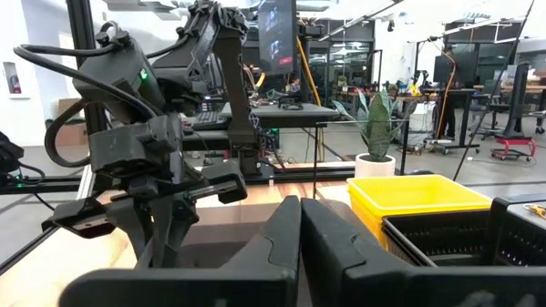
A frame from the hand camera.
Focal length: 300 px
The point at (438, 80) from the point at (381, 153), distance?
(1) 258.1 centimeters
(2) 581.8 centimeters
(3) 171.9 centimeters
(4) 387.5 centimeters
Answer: (4)
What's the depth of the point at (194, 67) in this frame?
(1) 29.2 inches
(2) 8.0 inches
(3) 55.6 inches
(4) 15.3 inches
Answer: (4)
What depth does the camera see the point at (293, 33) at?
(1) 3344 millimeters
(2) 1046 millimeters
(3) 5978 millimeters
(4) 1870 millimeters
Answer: (2)
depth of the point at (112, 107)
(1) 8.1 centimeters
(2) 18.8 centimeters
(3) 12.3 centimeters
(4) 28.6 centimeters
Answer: (4)
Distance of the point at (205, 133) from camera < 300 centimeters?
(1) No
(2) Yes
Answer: (2)
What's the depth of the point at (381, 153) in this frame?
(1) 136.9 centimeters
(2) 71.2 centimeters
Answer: (2)
